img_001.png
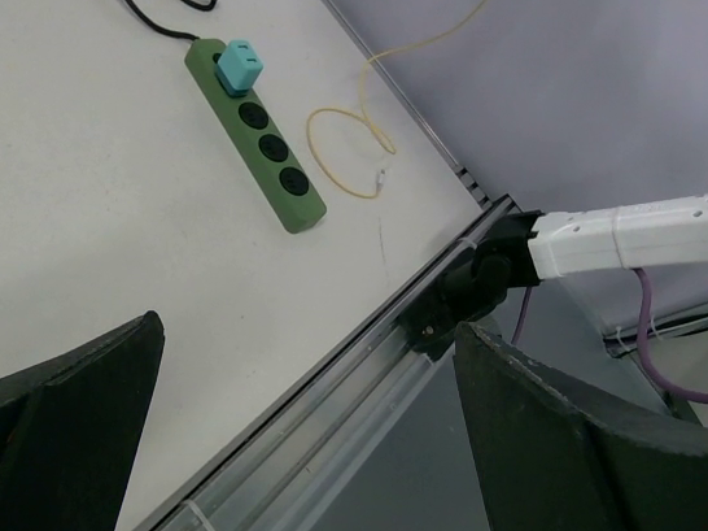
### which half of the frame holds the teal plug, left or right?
left

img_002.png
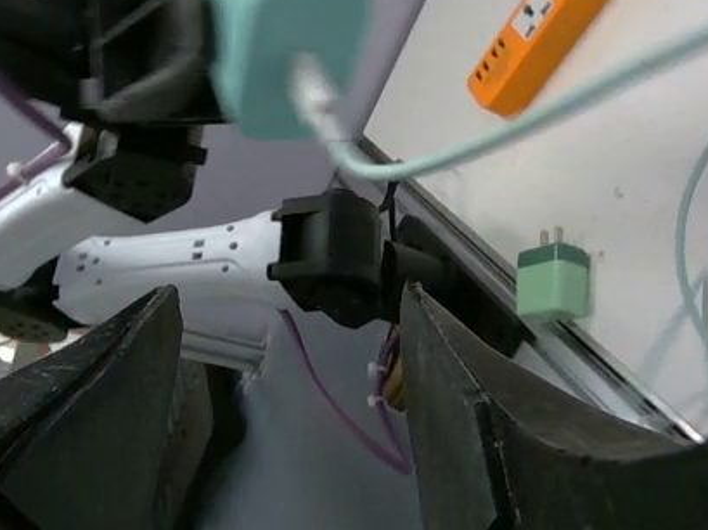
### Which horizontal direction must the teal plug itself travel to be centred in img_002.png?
left

